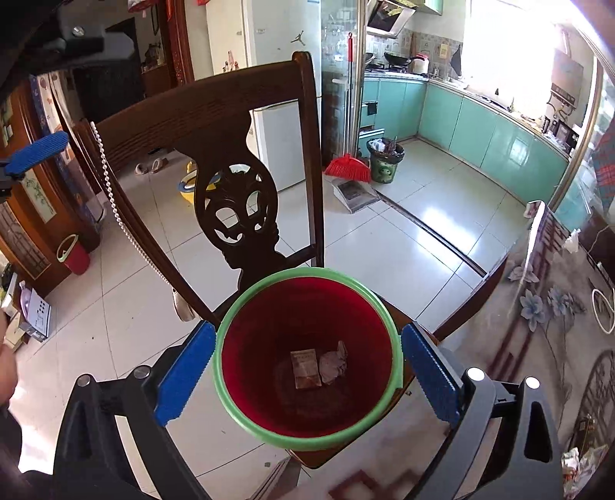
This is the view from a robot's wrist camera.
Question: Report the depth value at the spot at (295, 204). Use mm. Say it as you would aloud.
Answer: one thousand five hundred ten millimetres

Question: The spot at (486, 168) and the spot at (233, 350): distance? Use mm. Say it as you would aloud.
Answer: two thousand six hundred seventy-one millimetres

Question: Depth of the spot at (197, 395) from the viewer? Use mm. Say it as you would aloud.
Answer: seven hundred ninety-two millimetres

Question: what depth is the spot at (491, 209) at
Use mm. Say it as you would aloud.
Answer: one thousand five hundred seven millimetres

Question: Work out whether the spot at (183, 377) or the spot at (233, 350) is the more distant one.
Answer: the spot at (233, 350)

